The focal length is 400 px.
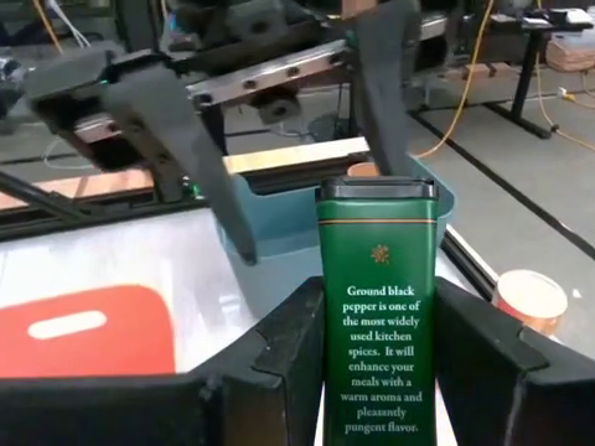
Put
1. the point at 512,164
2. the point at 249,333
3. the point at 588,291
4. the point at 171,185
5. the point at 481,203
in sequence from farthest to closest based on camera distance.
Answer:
the point at 512,164
the point at 481,203
the point at 588,291
the point at 171,185
the point at 249,333

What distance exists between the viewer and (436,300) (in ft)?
0.29

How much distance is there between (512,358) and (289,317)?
0.04m

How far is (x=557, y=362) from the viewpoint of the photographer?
57mm

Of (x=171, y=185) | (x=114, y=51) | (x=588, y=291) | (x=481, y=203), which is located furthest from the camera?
(x=481, y=203)

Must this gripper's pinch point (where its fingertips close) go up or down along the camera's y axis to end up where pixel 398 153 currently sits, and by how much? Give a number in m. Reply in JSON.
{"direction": "up", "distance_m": 0.046}

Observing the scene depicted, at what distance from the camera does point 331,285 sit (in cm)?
9.3

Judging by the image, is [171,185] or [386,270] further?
[171,185]

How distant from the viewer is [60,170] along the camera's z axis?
2654 millimetres

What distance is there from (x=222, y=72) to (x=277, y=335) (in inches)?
5.46

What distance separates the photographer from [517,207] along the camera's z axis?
6.989 feet

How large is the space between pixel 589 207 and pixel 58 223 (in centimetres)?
247.4

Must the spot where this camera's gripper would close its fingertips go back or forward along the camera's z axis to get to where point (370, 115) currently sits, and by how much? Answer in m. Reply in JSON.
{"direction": "forward", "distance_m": 0.055}

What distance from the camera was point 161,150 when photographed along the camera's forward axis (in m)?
0.18

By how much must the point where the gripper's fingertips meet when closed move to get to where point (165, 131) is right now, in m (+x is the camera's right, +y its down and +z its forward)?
(-0.073, -0.054, 0.052)

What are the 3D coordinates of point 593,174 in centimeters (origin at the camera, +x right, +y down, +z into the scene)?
(192.3, -32.0, 239.6)

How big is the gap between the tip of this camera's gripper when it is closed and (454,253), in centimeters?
47.9

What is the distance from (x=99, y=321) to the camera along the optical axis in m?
0.39

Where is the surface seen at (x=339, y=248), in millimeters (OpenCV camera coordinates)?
(10, 6, 92)

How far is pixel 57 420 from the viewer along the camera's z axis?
38 millimetres

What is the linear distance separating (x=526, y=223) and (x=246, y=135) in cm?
205.5

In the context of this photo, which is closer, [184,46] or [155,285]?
[184,46]

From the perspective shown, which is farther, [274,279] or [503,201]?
[503,201]

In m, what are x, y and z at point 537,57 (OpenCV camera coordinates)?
(1.862, -1.289, 2.912)

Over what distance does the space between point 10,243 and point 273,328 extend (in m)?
0.71

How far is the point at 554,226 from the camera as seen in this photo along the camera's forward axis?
1971 mm

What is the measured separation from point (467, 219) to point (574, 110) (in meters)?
2.25
